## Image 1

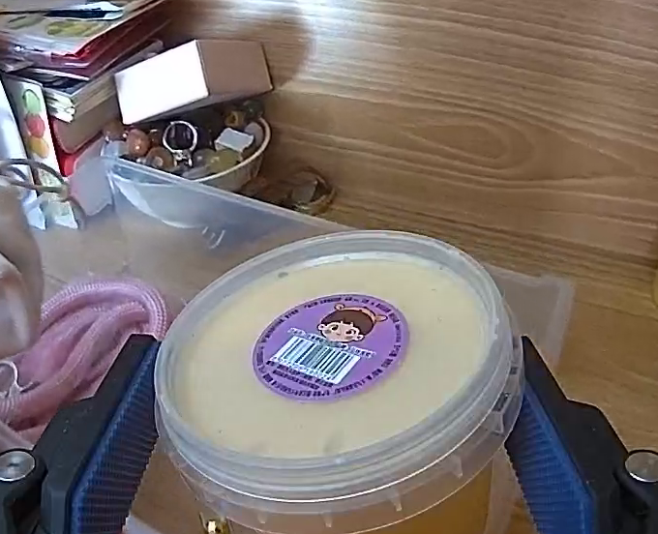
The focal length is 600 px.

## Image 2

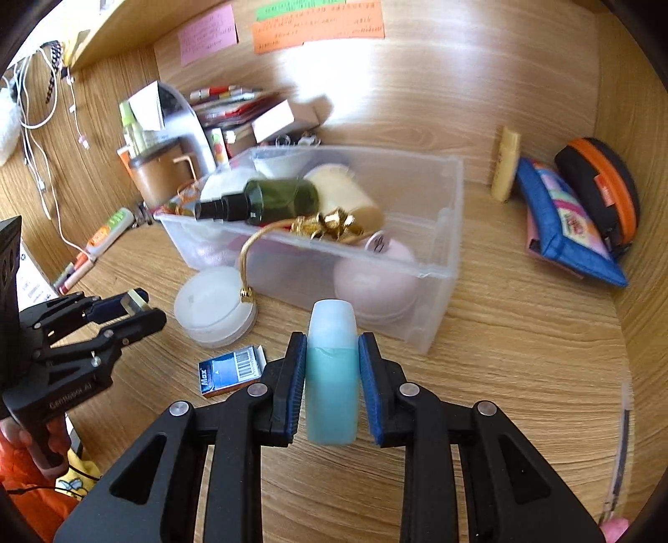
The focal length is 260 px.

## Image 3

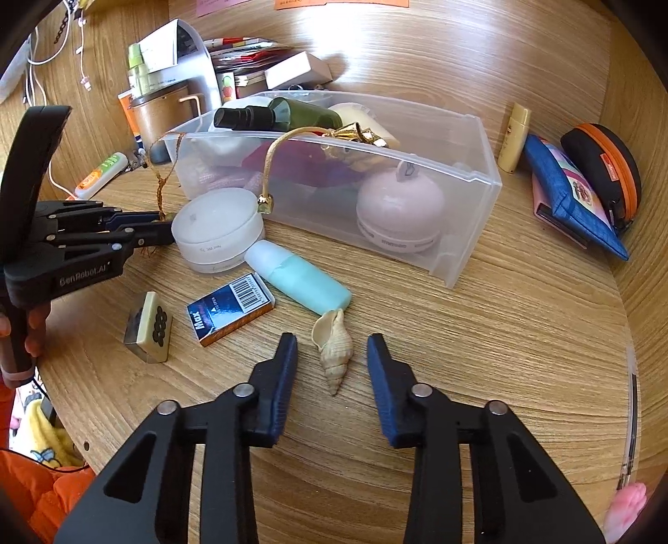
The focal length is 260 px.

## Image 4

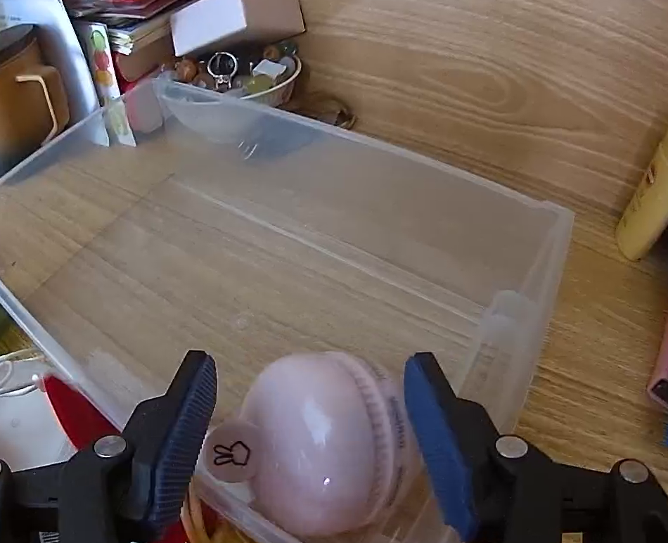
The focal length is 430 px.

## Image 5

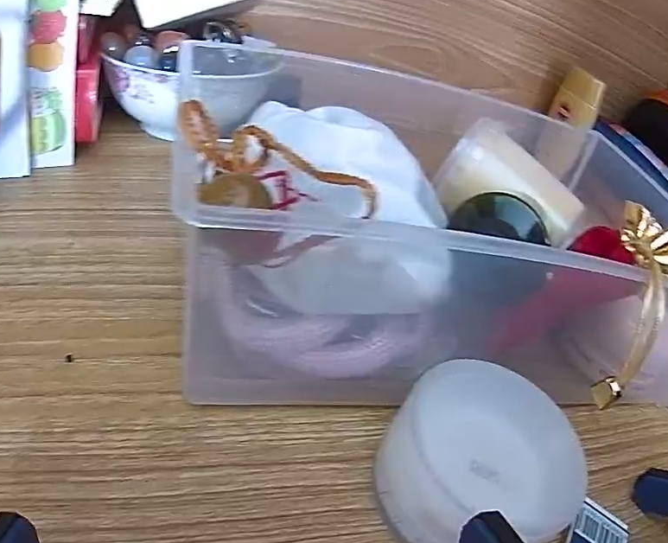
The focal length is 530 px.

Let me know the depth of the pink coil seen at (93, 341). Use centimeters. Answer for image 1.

28.2

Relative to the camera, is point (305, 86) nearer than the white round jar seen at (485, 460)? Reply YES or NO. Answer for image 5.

NO.

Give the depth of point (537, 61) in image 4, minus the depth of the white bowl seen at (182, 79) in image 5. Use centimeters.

6.3

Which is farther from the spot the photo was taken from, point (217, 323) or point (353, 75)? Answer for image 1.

point (353, 75)

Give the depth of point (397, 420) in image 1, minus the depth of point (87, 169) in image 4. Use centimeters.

-21.1

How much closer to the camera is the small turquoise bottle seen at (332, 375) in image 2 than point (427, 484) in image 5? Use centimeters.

2.3

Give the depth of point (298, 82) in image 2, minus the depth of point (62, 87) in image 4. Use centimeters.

5.4

